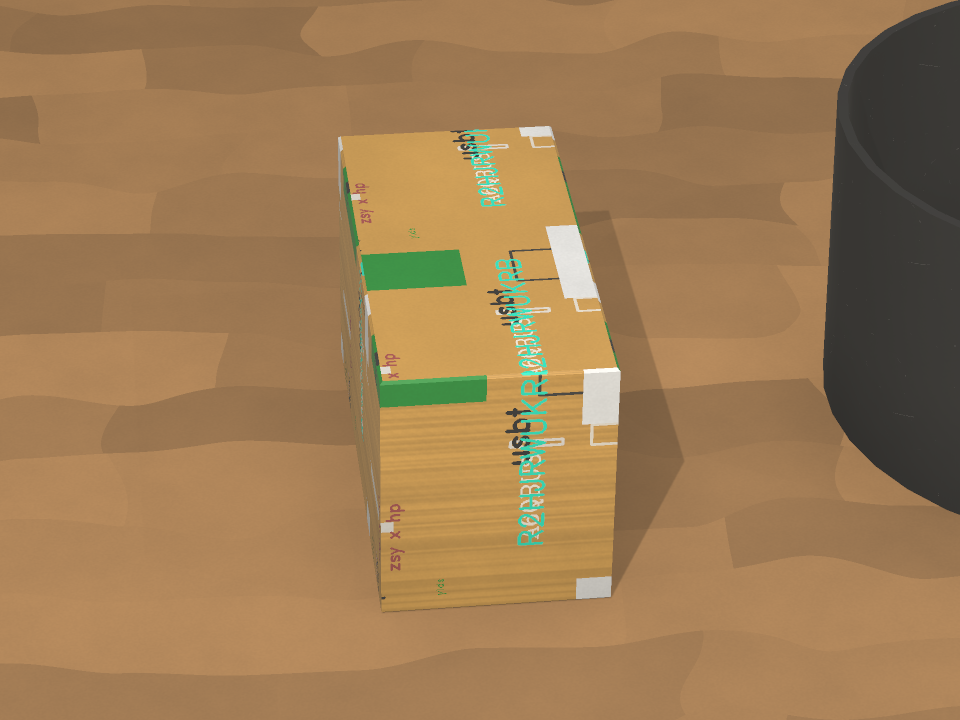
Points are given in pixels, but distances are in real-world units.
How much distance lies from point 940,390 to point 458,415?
149 millimetres

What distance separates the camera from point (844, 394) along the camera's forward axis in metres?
0.94

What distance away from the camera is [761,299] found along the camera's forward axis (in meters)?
1.01

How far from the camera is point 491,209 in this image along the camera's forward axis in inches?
35.50

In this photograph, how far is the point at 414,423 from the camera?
0.83 m

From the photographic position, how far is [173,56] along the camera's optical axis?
1.14 meters

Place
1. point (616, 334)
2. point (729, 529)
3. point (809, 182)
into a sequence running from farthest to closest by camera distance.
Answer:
point (809, 182) > point (616, 334) > point (729, 529)

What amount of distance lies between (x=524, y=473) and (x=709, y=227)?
0.22 meters

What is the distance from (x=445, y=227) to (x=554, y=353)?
71 millimetres

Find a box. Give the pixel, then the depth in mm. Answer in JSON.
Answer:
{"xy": [476, 370], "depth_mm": 832}

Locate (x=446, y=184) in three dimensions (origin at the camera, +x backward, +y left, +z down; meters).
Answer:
(-0.913, 0.010, -0.051)

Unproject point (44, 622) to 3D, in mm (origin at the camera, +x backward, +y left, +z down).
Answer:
(-865, 120, 72)

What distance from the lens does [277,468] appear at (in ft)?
3.04

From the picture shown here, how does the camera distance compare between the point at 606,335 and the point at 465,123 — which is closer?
the point at 606,335

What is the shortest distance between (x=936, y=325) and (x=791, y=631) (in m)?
0.10

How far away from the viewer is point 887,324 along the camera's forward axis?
0.90 m

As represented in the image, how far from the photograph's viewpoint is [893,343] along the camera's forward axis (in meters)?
0.90

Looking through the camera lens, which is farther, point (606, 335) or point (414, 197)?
point (414, 197)
